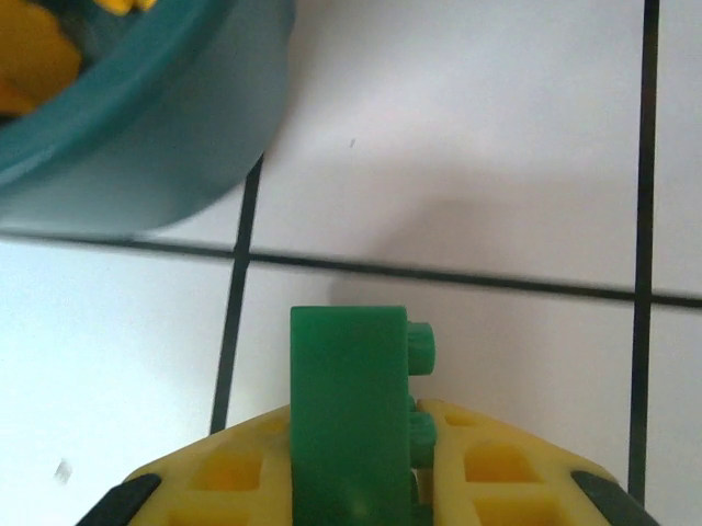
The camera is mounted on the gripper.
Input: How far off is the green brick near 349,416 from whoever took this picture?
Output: Estimated at 66 millimetres.
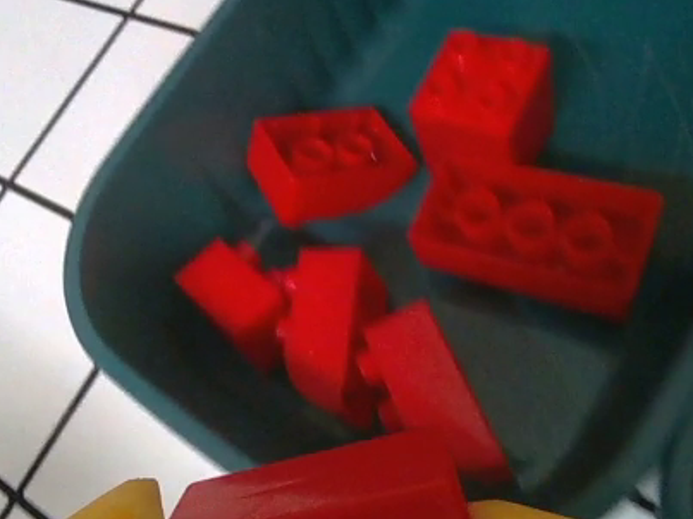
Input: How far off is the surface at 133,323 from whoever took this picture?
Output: Estimated at 196 millimetres.
